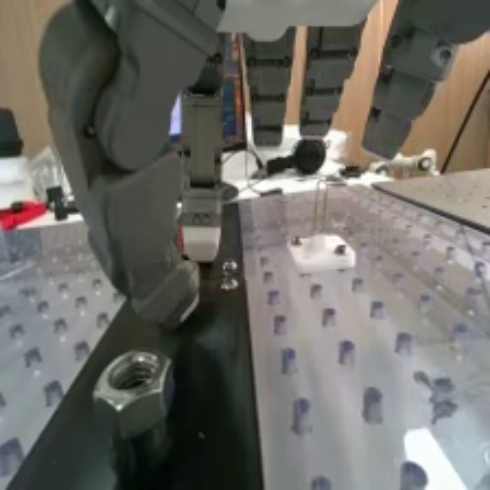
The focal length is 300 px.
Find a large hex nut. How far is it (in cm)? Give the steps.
Location: (134, 394)
Edges: (95, 395), (171, 395)
Size in pixels = 171 - 95 = 76 px
Real size ~ 2.0 cm
Distance from the camera = focal length * real size / size in pixels = 300 * 2.0 / 76 = 7.9 cm
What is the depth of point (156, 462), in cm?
8.0
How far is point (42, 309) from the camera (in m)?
0.188
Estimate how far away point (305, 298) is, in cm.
16.5
